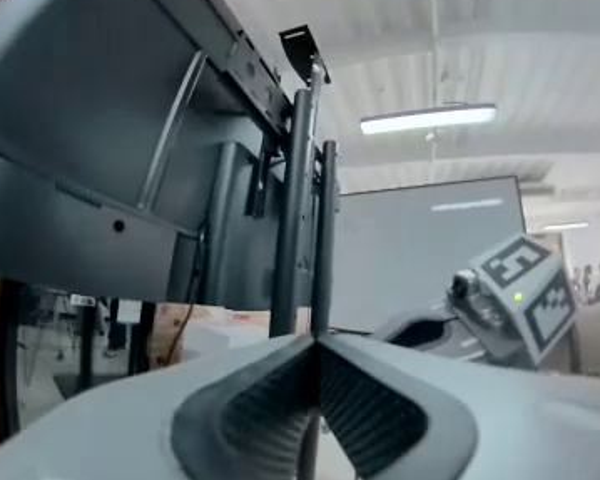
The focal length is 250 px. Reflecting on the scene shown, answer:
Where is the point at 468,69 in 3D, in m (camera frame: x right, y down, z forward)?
(1.413, -1.390, 1.572)

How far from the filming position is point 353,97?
2202 mm

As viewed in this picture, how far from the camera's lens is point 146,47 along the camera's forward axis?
0.884ft

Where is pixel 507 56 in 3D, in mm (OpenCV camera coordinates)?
(1649, -1412, 1327)

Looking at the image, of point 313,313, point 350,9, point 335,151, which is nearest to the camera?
point 313,313

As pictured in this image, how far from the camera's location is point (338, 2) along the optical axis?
1265 millimetres

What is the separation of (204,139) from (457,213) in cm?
134.4

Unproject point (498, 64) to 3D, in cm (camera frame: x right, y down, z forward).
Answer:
(163.4, -139.4, 143.0)

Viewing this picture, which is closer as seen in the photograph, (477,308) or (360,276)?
(477,308)

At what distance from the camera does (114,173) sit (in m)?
0.255

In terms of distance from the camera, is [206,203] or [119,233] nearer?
[119,233]

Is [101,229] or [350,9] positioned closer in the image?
[101,229]

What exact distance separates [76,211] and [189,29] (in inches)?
14.65

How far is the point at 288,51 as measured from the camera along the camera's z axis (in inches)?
27.88

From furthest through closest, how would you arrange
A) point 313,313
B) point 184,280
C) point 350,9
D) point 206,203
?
point 350,9 → point 313,313 → point 206,203 → point 184,280

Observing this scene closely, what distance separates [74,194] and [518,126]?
3407mm

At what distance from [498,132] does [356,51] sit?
2.001 m

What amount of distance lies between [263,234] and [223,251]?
0.404 ft

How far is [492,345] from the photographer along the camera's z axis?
160 mm

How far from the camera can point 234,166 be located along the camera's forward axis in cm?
44.6

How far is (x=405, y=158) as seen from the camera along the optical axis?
291.8 centimetres

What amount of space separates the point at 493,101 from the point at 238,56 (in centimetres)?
265.4

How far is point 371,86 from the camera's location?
6.617 ft
